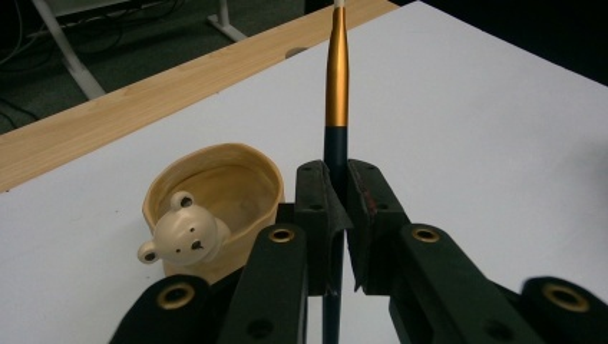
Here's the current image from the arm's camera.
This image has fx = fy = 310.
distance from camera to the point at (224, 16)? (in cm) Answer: The camera is separated from the point at (224, 16) by 161.4cm.
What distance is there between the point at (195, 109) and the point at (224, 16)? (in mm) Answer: The point at (195, 109) and the point at (224, 16) sit about 1517mm from each other.
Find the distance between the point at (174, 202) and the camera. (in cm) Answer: The depth of the point at (174, 202) is 13.7cm.
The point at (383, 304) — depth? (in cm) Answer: The camera sees the point at (383, 304) at a depth of 21.8cm.
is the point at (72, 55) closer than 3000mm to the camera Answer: Yep.
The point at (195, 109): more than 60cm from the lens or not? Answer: Nope.
